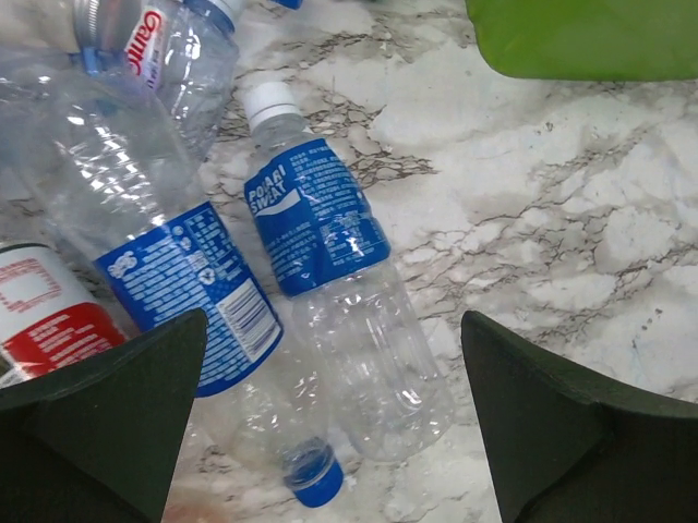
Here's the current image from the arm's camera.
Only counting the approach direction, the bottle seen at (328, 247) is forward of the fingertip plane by 0.06 m.
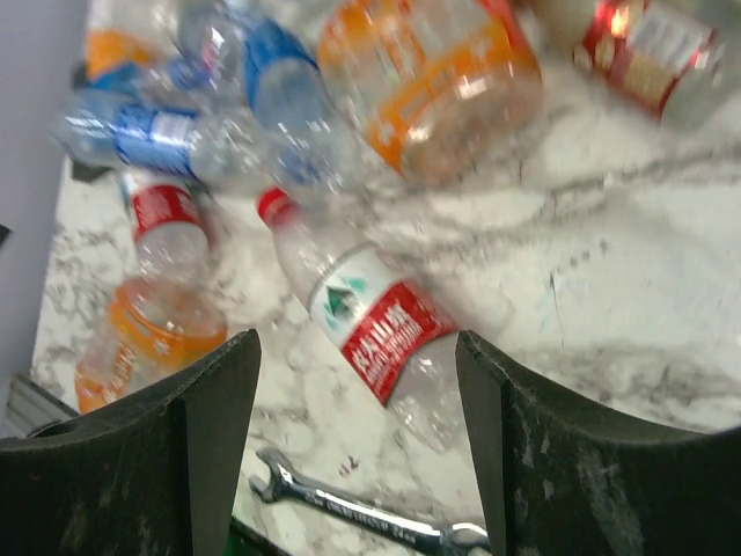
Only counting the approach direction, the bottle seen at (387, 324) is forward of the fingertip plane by 0.07 m.
